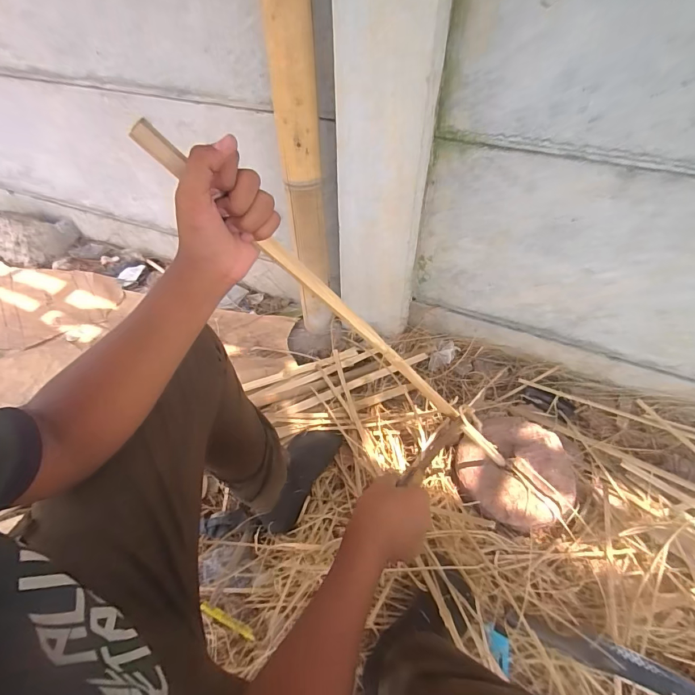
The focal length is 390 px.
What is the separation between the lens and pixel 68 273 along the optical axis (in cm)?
134.0

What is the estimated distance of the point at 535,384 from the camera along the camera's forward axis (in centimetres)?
95.9

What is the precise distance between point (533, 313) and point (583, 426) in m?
0.279

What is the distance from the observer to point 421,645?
1.705 feet

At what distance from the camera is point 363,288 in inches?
39.54

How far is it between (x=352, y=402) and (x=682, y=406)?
28.99 inches

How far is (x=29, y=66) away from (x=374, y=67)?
40.59 inches

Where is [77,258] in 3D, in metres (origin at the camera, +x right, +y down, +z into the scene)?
(-0.988, -0.327, 1.430)

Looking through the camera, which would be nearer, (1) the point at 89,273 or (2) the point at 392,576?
(2) the point at 392,576

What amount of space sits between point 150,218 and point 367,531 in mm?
1268

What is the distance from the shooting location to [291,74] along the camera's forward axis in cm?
70.7

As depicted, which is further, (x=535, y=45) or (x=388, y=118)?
(x=388, y=118)

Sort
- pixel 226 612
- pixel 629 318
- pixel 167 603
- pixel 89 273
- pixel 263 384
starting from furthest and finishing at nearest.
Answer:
pixel 89 273
pixel 263 384
pixel 629 318
pixel 226 612
pixel 167 603

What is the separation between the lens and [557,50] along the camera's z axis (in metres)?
0.588

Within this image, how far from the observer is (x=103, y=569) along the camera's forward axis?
36.7cm

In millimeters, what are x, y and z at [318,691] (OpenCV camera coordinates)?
(-21, 242, 274)

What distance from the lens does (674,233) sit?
2.222ft

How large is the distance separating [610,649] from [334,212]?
986mm

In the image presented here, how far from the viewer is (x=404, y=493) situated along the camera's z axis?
1.540 feet

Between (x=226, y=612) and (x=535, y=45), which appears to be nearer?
(x=535, y=45)

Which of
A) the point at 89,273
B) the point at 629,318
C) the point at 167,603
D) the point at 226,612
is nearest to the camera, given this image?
the point at 167,603

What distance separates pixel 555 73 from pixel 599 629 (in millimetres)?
876

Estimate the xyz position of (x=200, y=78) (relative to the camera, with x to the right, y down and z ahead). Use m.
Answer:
(-0.335, -0.614, 0.893)
